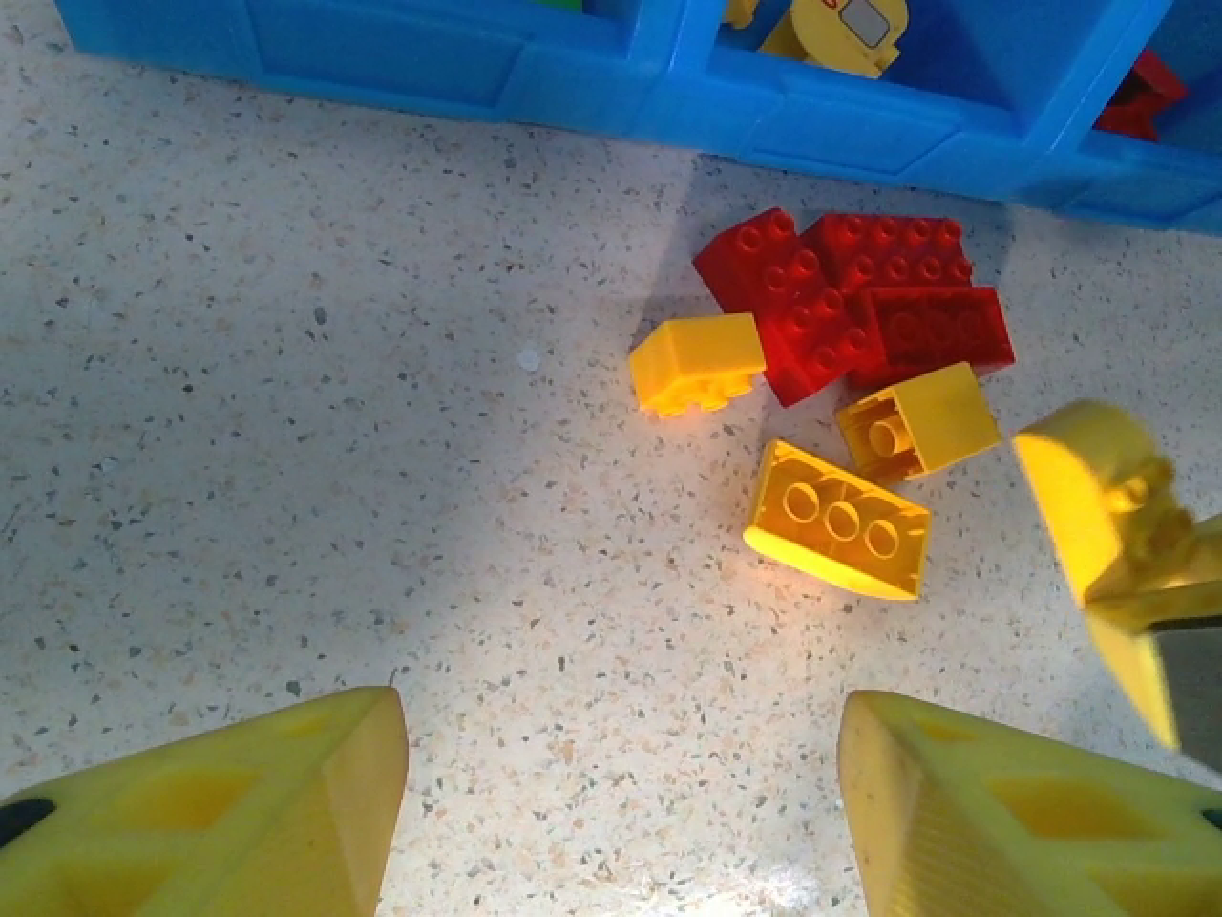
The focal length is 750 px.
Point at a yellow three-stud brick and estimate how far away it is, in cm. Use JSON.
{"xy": [837, 520], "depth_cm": 24.1}
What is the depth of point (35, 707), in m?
0.17
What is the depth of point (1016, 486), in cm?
29.8
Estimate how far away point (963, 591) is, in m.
0.28
